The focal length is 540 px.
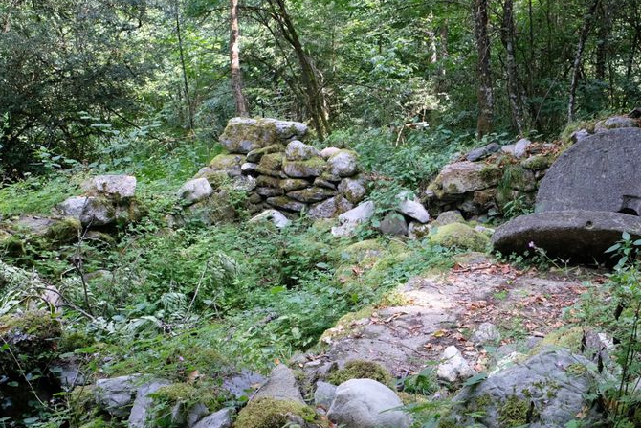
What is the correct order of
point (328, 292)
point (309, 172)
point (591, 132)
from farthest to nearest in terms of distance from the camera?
point (309, 172) → point (591, 132) → point (328, 292)

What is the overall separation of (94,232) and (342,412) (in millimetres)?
5582

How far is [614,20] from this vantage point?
952 cm

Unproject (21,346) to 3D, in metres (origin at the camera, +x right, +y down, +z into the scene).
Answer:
(-2.04, 0.91, 3.91)

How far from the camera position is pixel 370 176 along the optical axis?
899 cm

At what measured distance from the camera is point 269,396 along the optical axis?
2785 millimetres

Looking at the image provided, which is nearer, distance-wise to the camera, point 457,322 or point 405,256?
point 457,322

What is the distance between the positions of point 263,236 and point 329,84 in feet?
20.7

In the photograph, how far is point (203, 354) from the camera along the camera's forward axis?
3196mm

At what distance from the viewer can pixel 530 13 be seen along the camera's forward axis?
968cm

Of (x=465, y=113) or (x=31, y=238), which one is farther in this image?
(x=465, y=113)

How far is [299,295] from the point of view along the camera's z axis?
5.48 meters

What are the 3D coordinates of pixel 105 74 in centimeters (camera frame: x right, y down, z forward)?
(-435, -285, 1174)

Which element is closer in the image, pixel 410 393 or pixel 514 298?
pixel 410 393

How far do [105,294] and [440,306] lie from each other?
3.12m

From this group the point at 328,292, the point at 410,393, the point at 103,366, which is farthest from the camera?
the point at 328,292

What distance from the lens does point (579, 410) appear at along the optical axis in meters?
2.02

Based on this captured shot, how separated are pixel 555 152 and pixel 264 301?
14.9ft

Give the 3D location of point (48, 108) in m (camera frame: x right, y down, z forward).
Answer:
(-5.28, -2.04, 11.31)

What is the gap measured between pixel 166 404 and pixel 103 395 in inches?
22.4

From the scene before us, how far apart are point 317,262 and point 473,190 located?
8.64ft

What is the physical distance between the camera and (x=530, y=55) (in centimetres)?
1009

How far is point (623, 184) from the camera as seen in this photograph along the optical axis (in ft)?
19.9
